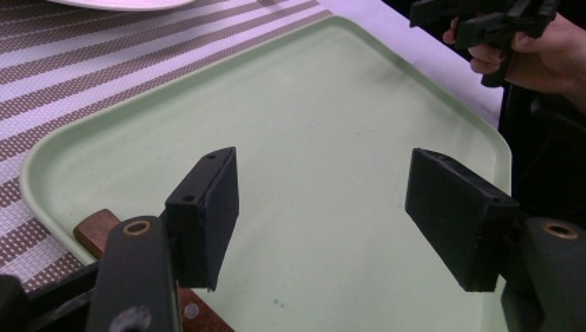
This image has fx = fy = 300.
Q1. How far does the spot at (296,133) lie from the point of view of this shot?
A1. 0.235 m

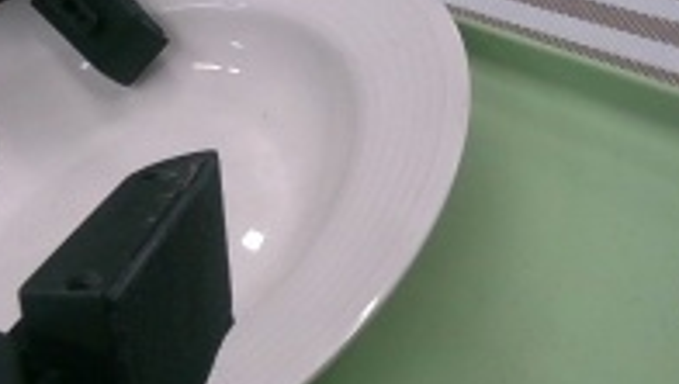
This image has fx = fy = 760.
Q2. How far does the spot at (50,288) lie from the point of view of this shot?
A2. 0.073 m

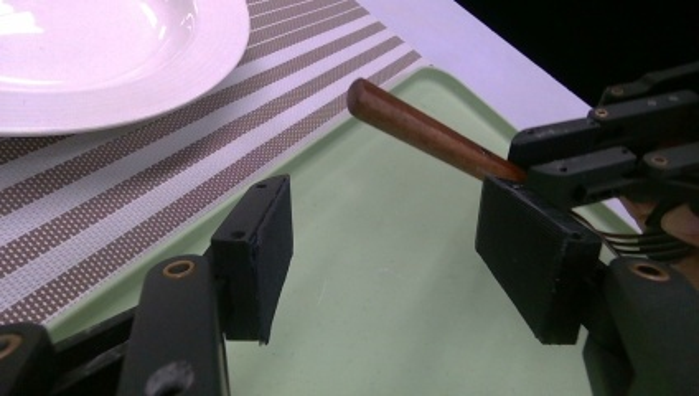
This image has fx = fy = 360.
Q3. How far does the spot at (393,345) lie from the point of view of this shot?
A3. 0.178 m

